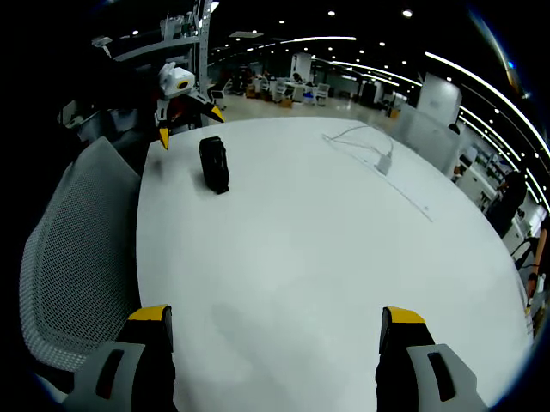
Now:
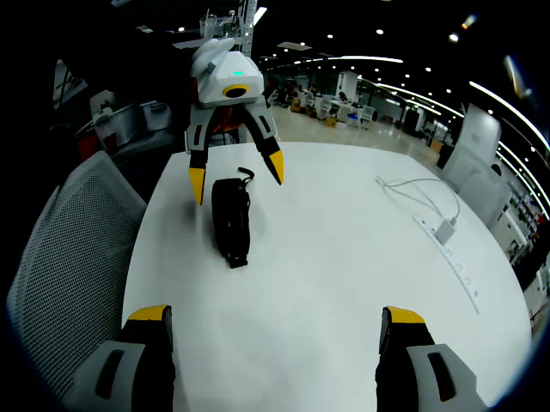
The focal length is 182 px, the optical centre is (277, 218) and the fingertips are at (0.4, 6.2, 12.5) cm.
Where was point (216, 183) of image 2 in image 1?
[201, 142]
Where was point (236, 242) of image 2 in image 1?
[219, 178]
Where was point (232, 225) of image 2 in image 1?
[217, 162]
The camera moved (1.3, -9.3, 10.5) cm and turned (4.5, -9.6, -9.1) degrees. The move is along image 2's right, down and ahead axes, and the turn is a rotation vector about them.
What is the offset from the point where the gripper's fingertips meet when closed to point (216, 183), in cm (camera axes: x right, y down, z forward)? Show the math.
Match in image 1: (201, 142)
Lens distortion: too large to triangulate
Depth ≈ 24.1 cm
Right of the camera ≈ -8.5 cm
Down from the camera ≈ -5.0 cm
Offset = (right, down, depth) - fingertips = (-8.5, -5.0, 24.1) - (0.4, 6.2, 12.5) = (-8.9, -11.2, 11.6) cm
Between the fingers? no
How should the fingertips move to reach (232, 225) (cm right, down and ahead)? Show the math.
Match in image 1: (217, 162)
Lens distortion: too large to triangulate
Depth ≈ 21.7 cm
Right of the camera = (x - centre x) × depth / focal length = (232 - 277) × 21.7 / 182 = -5.4 cm
Down from the camera = (y - centre y) × depth / focal length = (225 - 218) × 21.7 / 182 = 0.8 cm
Offset = (right, down, depth) - fingertips = (-5.4, 0.8, 21.7) - (0.4, 6.2, 12.5) = (-5.8, -5.4, 9.2) cm
Between the fingers? no
